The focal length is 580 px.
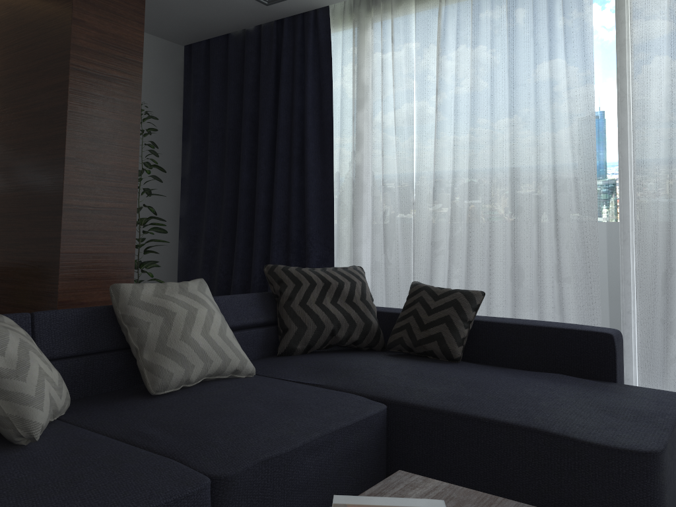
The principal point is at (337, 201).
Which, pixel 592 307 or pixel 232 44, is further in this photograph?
pixel 232 44

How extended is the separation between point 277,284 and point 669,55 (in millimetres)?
2263

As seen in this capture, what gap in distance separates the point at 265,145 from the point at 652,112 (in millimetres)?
2598

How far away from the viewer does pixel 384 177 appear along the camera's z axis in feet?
12.7

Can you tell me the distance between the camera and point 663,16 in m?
3.00

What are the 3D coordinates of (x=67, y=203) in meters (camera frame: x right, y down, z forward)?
(-1.43, 0.01, 3.08)

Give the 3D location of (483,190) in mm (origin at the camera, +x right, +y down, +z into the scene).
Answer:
(882, -67, 3532)

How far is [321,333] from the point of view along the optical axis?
2837 millimetres

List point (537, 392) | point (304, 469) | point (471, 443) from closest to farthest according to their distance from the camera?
point (304, 469), point (471, 443), point (537, 392)

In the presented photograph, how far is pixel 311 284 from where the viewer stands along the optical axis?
2.97 meters

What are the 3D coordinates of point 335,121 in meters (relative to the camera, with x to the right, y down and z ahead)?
(-0.02, -0.57, 4.20)

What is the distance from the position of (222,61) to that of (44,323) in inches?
127

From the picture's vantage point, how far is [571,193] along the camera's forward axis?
3240 millimetres

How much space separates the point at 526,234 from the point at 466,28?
135cm

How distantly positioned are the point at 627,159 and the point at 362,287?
5.19 ft

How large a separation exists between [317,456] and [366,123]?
2.70 meters

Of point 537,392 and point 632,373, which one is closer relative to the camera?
point 537,392

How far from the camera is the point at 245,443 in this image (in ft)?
5.27

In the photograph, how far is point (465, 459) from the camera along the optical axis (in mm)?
1919

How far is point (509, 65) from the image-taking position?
3.42 m

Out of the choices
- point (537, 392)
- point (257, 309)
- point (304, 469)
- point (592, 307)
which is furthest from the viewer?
point (592, 307)

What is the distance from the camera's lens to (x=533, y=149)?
11.0ft

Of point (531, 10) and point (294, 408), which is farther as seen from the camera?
point (531, 10)
